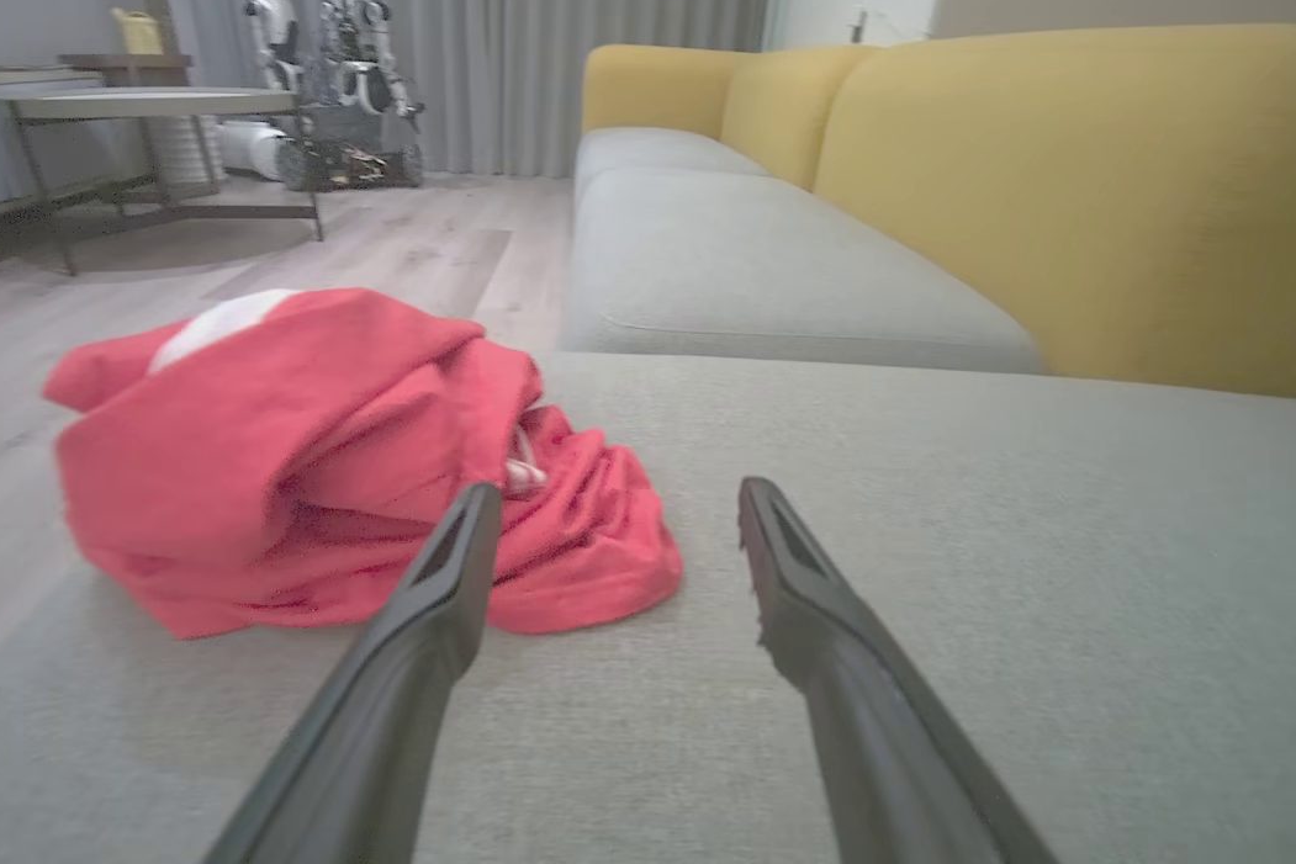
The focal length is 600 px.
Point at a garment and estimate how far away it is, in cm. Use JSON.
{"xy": [321, 459], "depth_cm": 20.4}
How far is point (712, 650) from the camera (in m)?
0.237
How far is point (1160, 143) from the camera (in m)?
0.604
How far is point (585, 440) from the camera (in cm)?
29.5
